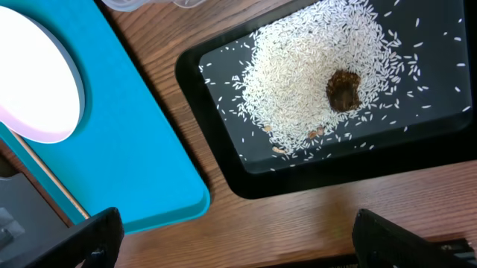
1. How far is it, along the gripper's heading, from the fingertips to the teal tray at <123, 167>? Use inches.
Something like 9.8 inches.
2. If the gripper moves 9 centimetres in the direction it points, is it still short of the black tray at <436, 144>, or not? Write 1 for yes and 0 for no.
1
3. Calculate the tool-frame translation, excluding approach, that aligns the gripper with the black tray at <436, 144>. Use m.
Move the gripper 0.208 metres to the right and 0.043 metres down.
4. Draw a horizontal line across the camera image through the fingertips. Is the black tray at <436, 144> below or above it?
In the camera image, the black tray at <436, 144> is above the fingertips.
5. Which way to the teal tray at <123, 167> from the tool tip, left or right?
Left, no doubt.
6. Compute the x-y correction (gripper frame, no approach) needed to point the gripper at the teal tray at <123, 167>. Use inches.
In the end effector's frame, pointing the fingers straight at the teal tray at <123, 167> calls for a shift of 7.1 inches to the left and 5.4 inches down.
